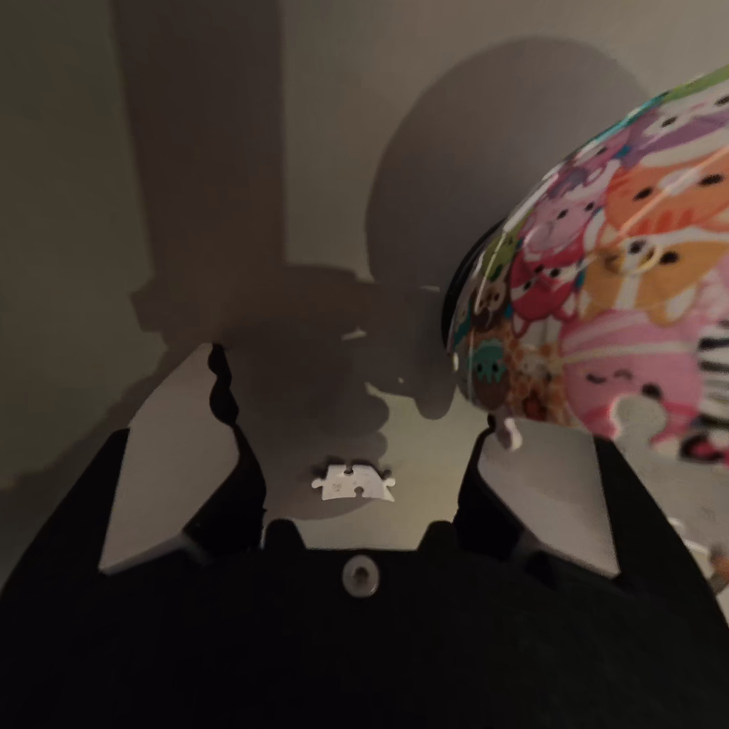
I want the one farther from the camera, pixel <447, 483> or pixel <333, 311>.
Pixel <447, 483>
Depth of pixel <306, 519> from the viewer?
17.9 cm
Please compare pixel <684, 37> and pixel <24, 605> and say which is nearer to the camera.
Pixel <24, 605>
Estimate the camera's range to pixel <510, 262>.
6.5 cm
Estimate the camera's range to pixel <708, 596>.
5.1 cm
